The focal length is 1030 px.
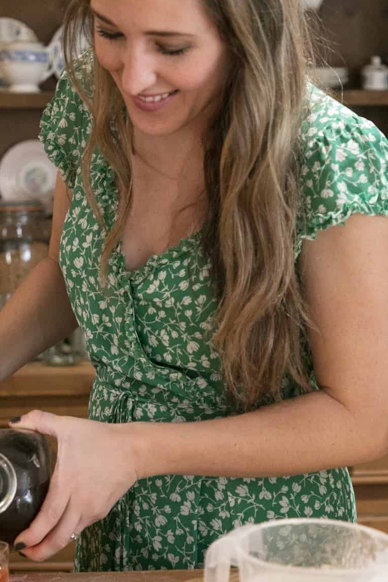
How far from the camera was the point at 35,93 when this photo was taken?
2.62 meters

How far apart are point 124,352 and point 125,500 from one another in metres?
0.19

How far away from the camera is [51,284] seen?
1470 millimetres

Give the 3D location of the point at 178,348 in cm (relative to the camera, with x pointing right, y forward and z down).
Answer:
(-2, 122, 7)

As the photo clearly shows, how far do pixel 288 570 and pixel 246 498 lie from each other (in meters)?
0.55

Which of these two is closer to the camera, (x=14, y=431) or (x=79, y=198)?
(x=14, y=431)

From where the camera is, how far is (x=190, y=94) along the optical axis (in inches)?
42.6

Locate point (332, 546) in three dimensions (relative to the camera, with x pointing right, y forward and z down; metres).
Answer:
(0.11, 0.84, 0.20)

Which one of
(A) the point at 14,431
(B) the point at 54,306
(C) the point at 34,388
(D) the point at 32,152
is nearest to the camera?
(A) the point at 14,431

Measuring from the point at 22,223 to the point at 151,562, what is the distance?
1.36 m

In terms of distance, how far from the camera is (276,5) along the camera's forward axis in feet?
3.54

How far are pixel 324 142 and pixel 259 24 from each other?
0.49 ft

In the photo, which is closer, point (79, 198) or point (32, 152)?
point (79, 198)

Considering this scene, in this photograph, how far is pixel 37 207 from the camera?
2569mm

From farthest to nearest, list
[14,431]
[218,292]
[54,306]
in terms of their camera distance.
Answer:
[54,306], [218,292], [14,431]

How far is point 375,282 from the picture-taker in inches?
43.1

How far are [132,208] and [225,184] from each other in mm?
196

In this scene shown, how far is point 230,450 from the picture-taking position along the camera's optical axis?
44.0 inches

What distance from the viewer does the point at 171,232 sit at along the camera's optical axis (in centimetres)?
125

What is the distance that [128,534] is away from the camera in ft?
4.28

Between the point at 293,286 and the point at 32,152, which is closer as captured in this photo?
the point at 293,286

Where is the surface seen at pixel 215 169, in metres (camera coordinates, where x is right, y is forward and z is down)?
(0.03, 1.20, -0.14)

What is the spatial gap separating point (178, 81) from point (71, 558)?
1.57 meters
